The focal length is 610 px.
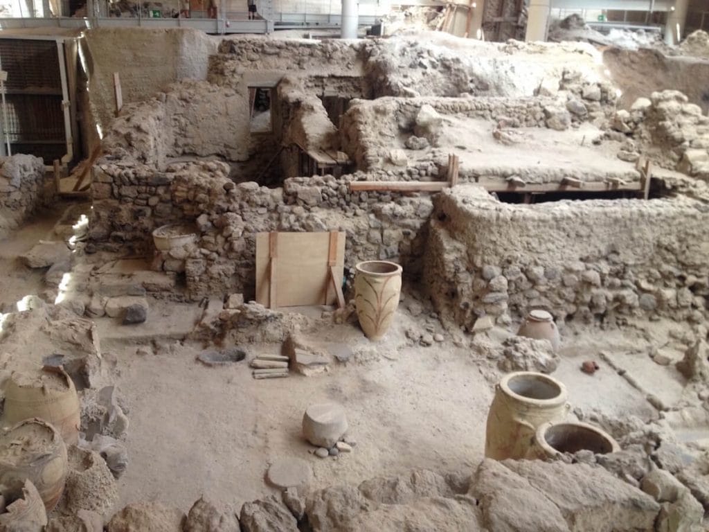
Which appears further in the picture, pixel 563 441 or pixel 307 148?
pixel 307 148

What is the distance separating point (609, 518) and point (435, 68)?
10.9 metres

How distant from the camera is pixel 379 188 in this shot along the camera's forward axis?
842cm

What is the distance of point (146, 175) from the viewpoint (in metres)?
8.42

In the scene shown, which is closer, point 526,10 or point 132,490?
point 132,490

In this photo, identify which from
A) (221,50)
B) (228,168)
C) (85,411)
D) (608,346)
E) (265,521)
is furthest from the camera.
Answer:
(221,50)

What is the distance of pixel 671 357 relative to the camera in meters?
7.19

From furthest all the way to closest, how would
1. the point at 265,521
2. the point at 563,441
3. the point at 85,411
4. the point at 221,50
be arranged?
1. the point at 221,50
2. the point at 85,411
3. the point at 563,441
4. the point at 265,521

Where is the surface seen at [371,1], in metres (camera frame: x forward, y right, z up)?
(21.33, 0.59, 9.24)

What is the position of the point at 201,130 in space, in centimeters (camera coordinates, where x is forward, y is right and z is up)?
(1180, -296, 262)

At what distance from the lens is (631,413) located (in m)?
6.32

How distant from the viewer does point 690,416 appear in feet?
20.0

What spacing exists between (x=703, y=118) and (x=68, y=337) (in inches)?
379

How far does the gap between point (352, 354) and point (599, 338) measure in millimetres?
3174

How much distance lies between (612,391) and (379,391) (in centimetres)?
257

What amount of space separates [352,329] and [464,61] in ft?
24.9

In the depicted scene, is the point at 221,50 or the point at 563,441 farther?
the point at 221,50

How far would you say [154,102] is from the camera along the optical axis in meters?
11.2

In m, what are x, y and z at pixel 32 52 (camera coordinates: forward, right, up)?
(12.77, -6.73, 4.45)

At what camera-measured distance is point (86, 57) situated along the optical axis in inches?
491

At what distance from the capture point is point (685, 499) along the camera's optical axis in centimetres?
310

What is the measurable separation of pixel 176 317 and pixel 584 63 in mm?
10592

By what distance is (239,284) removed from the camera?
8.11 metres
